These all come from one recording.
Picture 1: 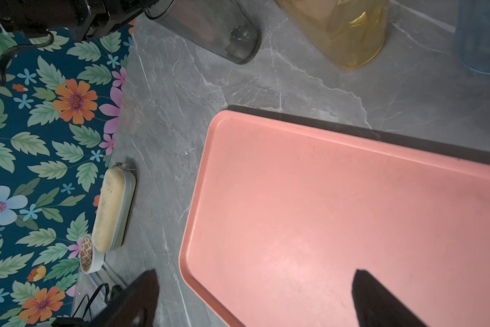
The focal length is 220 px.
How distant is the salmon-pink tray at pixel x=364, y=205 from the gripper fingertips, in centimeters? 17.6 centimetres.
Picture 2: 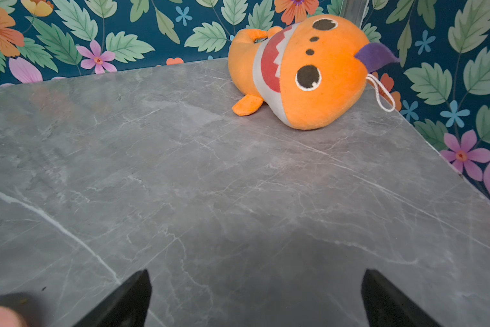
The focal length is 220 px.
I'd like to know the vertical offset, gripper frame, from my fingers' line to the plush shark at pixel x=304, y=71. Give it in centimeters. Up 6.5 centimetres.
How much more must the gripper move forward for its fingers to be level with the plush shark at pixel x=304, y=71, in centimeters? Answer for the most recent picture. 15.8 centimetres.
